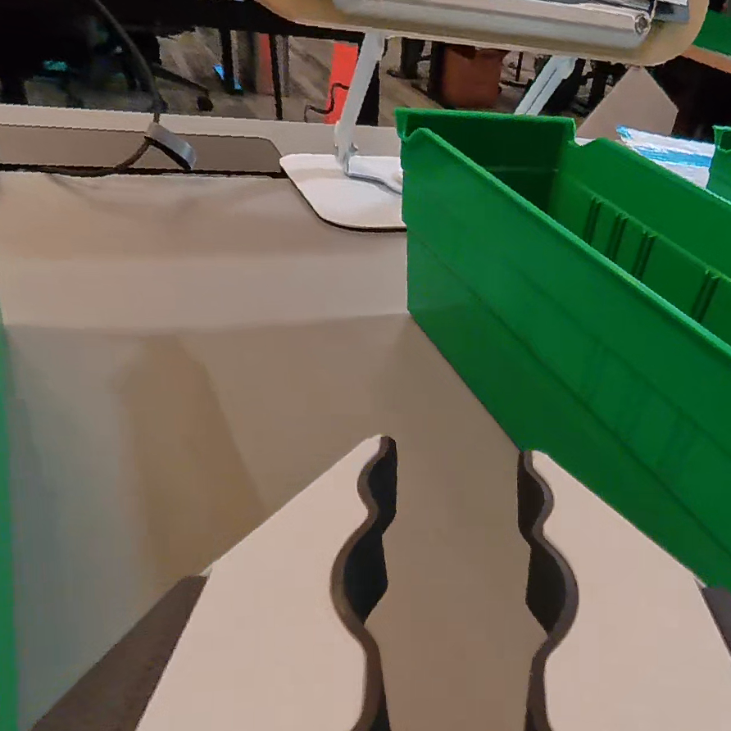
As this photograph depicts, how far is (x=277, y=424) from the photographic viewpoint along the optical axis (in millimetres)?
301

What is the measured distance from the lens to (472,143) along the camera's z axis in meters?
0.363

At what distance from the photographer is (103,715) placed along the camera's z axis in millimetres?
73

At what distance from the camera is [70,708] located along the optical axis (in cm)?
7.4

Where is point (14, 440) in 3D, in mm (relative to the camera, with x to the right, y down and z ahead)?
(-133, 36, 281)

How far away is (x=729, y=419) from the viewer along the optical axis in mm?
163

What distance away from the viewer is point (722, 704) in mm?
63

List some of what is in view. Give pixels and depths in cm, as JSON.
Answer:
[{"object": "long narrow bin", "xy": [662, 374], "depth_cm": 18.8}, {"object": "grey table", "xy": [211, 339], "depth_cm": 36.1}]

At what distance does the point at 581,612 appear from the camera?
8.0 cm

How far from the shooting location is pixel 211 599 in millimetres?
90
